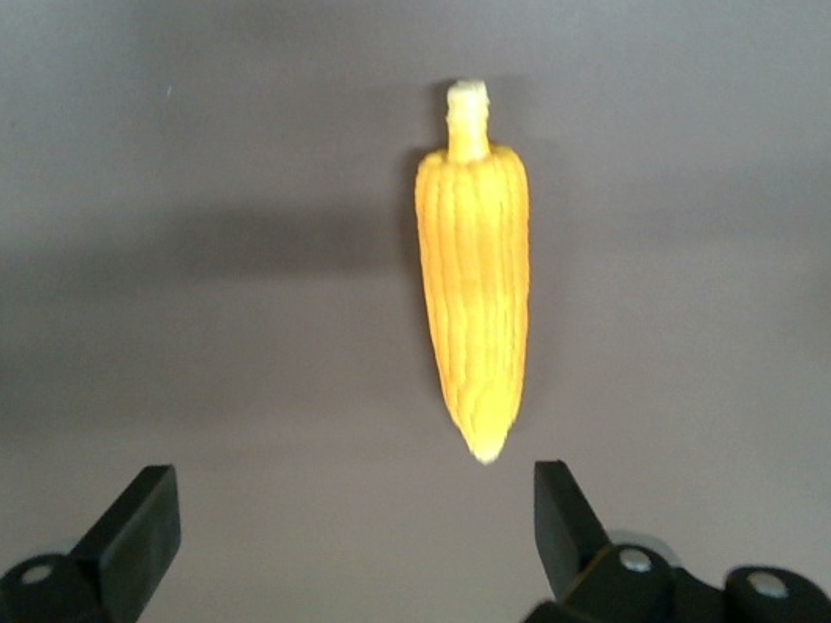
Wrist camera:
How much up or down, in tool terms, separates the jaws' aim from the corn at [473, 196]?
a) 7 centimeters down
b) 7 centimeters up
b

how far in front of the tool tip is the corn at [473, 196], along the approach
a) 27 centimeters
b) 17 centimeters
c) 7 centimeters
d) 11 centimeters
d

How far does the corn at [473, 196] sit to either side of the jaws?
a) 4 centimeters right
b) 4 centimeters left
a

